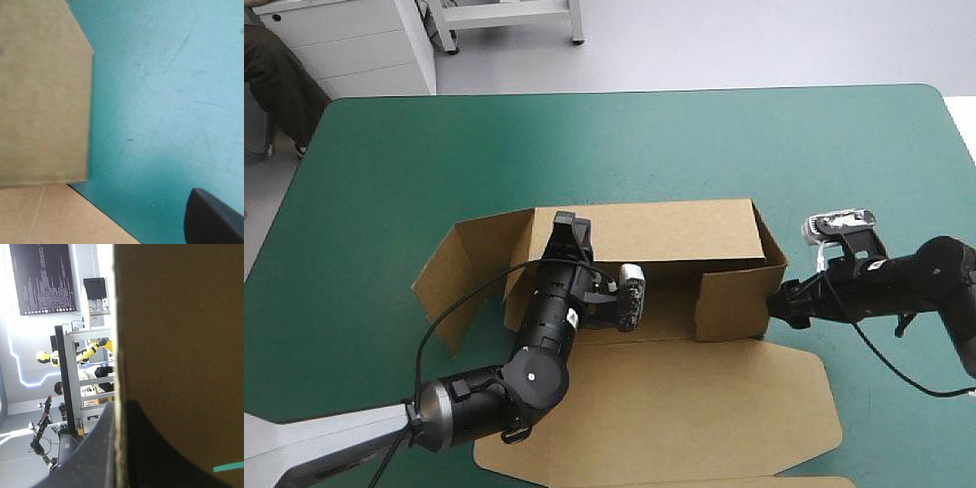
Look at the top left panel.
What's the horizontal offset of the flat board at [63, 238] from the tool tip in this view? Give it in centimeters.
Left: 1.8 cm
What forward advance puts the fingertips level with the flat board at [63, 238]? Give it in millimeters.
Around 70 mm
